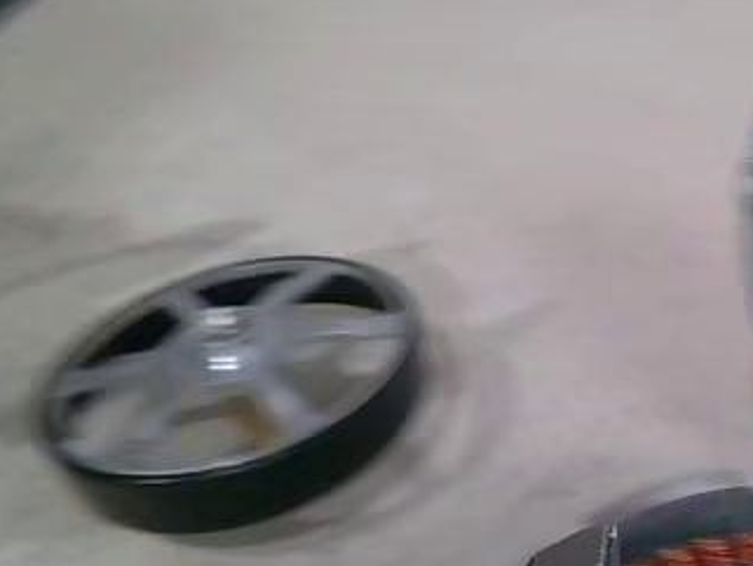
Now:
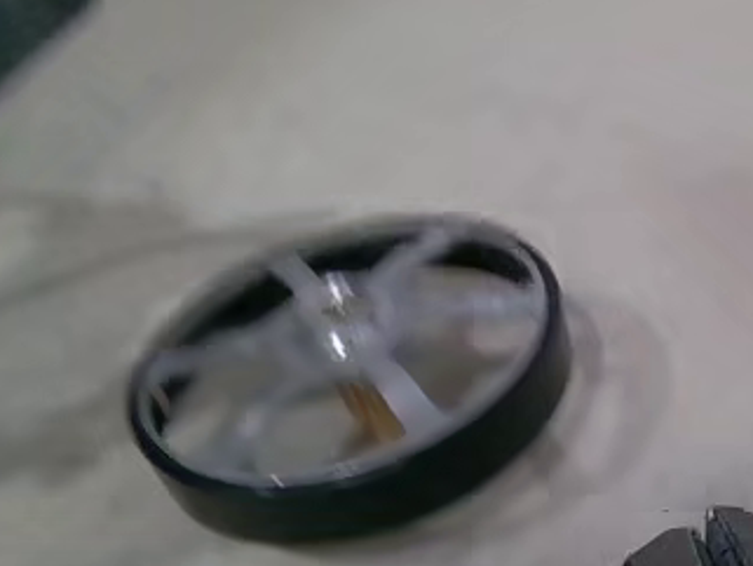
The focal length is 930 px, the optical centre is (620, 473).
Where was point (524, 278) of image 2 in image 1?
[387, 308]
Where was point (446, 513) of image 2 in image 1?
[322, 504]
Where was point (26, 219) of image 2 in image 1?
out of view
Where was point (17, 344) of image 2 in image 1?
out of view
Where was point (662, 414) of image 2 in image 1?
[509, 420]
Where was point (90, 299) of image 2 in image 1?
out of view
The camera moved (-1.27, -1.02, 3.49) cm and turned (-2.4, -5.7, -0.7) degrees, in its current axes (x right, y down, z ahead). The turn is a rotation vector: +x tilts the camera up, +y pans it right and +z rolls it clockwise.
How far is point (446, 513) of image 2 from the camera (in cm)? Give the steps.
Match in image 1: (322, 504)
Lens distortion: small
Corrected for the turn = (322, 504) rotated by (2.4, 5.7, 0.7) degrees = (421, 462)
Shift in y = 462 - 513 = -51 px
Pixels from centre = 462 - 473 = -11 px
Depth = (focal length * move down - pixels from centre * move ahead) / shift = (930 * (-1.02) - (-11) * 3.49) / (-51) = (-948.6 - (-38.39)) / (-51) = -910.21 / (-51) = 17.8 cm
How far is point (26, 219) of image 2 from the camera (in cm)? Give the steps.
Match in image 1: out of view, so can't triangulate
Depth by eye ≈ 29.9 cm
